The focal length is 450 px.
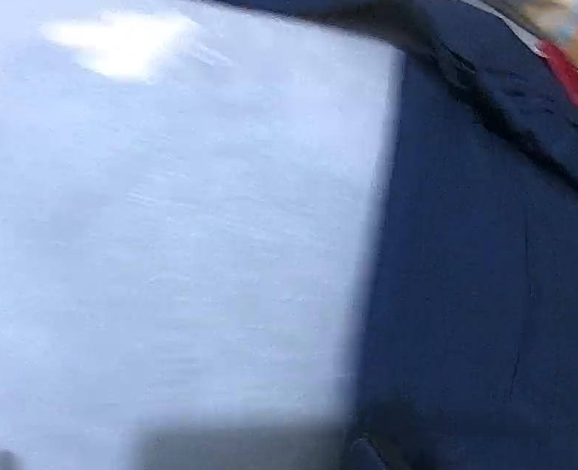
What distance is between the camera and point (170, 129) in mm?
180

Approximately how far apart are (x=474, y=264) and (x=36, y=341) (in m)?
0.169

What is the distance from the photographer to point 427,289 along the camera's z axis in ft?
0.539

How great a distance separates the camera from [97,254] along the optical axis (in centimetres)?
13.7

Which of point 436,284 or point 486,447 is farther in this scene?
point 436,284

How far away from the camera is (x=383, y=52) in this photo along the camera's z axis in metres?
0.284

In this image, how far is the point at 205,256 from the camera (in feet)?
0.483

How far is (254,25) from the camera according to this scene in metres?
0.259

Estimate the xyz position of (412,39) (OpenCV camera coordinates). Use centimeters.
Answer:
(9.3, -13.6, 28.8)

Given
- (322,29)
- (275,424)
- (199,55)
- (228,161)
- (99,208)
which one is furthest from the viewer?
(322,29)

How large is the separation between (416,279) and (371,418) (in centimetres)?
5.7

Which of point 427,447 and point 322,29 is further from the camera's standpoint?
point 322,29

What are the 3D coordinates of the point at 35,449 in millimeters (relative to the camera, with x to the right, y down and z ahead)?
(-65, 57, 95)

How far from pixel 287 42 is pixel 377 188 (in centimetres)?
11.8

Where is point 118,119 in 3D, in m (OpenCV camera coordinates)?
(-0.069, -0.051, 0.177)

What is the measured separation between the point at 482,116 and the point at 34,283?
0.852 ft

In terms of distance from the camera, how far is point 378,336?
0.145 m

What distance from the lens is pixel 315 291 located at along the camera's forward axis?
0.497 feet

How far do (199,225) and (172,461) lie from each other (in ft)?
0.262

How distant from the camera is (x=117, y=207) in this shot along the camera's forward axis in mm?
150

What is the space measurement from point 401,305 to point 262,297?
51mm

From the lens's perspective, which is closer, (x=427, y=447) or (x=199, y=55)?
(x=427, y=447)

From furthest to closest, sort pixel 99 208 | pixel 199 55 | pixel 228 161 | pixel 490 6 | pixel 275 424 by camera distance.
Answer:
pixel 490 6 > pixel 199 55 > pixel 228 161 > pixel 99 208 > pixel 275 424
